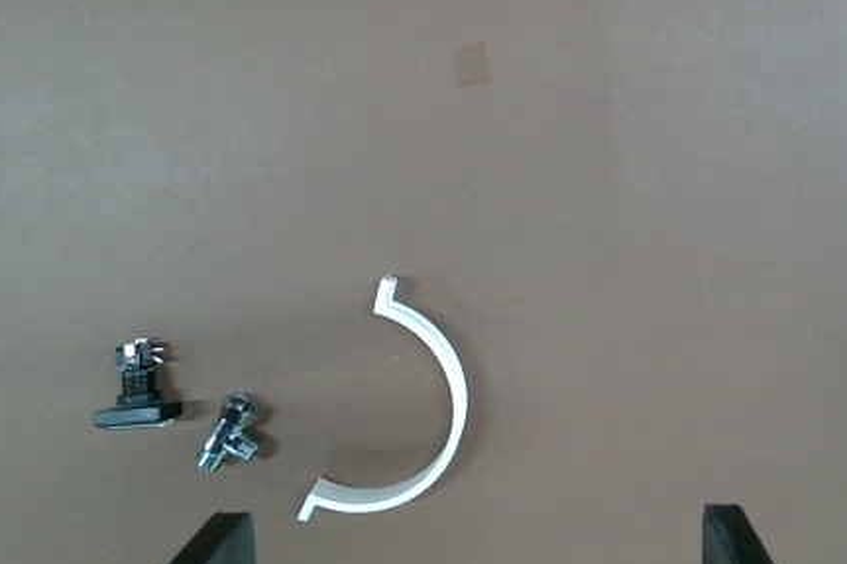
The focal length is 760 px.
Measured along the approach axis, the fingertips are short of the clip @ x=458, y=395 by 39cm.
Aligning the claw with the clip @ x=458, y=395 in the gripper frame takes 4cm left and 9cm down.
